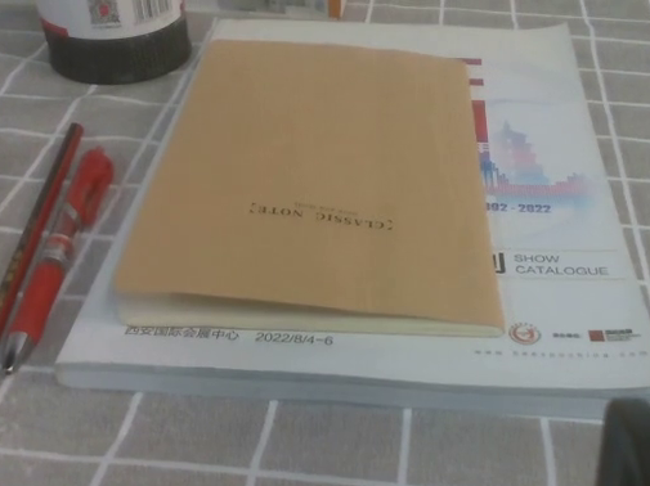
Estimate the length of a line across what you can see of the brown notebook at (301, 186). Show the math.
Physical span ≈ 14.1 cm
Opposite edges: (151, 182), (483, 192)
Apparent span = √((483 − 151)² + (192 − 182)²) = 332 px
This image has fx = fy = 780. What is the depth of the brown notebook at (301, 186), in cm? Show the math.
Distance from the camera = focal length × physical span / apparent span = 780 × 14.1 / 332 = 33.1 cm
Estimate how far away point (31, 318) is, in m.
0.297
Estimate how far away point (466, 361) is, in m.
0.276
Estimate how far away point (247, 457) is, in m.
0.260
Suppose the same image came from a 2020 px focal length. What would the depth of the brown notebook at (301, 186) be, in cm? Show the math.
Distance from the camera = focal length × physical span / apparent span = 2020 × 14.1 / 332 = 85.8 cm
